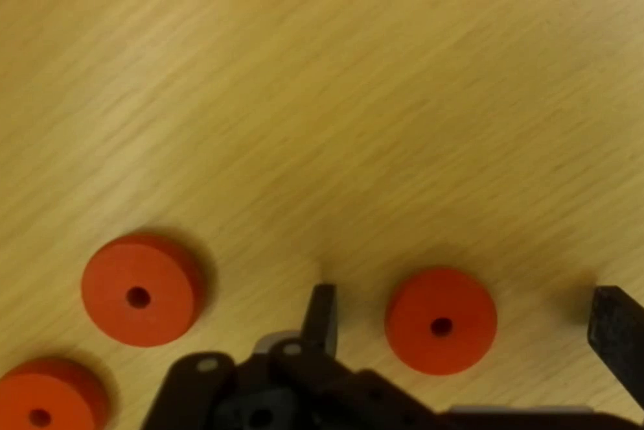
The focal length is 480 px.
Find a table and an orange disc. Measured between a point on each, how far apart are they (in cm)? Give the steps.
Table: pixel (510, 130), depth: about 14.8 cm
Orange disc: pixel (442, 299), depth: about 15.2 cm
Difference in the image plane: about 5.7 cm
Depth difference = 15.2 - 14.8 = 0.4 cm
Straight-line distance = sqrt(difference in the image plane^2 + depth difference^2) = sqrt(5.7^2 + 0.4^2) = 5.7 cm
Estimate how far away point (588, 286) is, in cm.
16.2
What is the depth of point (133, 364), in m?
0.17
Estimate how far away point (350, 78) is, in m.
0.14
